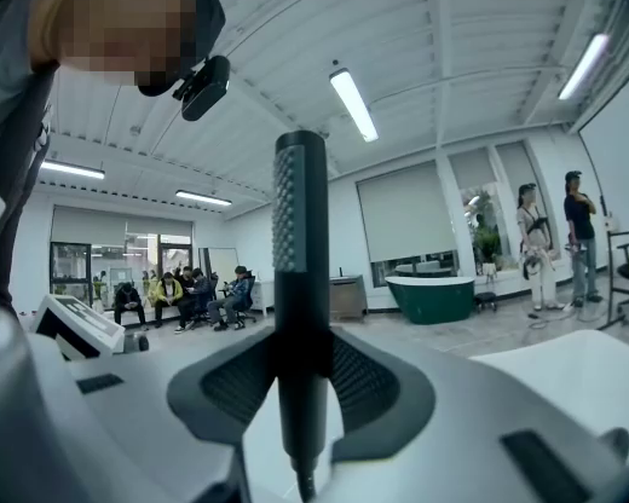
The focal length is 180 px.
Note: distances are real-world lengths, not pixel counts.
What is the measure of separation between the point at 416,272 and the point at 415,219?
920 millimetres

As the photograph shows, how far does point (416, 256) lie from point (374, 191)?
4.597 ft

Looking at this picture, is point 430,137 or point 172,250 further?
point 172,250

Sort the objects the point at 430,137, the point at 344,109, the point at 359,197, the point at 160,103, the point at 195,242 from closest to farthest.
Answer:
the point at 160,103 < the point at 344,109 < the point at 430,137 < the point at 359,197 < the point at 195,242

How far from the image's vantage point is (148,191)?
2838 mm

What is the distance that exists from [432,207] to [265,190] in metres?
3.391

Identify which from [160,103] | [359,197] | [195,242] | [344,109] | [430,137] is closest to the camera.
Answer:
[160,103]

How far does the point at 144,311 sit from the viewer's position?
291.2 centimetres

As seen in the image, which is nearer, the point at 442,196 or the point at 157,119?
the point at 157,119

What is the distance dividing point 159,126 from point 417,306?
156.98 inches

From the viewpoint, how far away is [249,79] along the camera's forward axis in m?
1.246

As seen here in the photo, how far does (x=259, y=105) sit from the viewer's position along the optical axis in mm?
1452

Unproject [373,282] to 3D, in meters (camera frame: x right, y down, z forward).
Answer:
(1.083, 0.577, 3.309)

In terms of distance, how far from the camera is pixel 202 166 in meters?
2.517

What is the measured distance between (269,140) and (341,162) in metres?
1.464

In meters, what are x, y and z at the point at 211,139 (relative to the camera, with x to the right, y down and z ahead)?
(-1.385, -1.486, 1.970)

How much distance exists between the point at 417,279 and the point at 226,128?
334.7 cm

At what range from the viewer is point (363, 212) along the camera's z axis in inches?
131.12

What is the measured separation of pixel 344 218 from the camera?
3504 mm

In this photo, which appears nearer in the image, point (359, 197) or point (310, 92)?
point (310, 92)

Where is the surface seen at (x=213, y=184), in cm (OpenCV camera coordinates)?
(-184.4, -120.8, 291.7)

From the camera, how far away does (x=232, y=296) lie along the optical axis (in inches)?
123.89

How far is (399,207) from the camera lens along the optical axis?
302.5 centimetres
